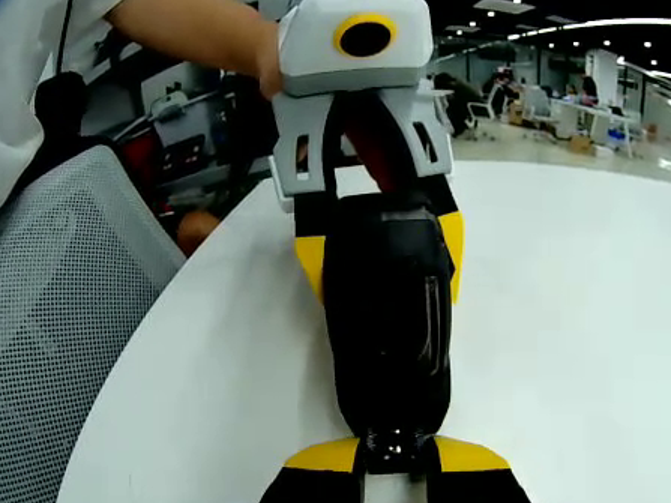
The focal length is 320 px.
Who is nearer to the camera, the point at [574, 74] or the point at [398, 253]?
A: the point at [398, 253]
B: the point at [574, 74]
A
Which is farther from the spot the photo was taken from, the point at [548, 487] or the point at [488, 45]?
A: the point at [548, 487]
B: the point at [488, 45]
B
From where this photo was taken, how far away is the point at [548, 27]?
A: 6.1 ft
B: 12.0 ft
B
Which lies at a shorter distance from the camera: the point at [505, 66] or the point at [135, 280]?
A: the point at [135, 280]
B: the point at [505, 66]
A
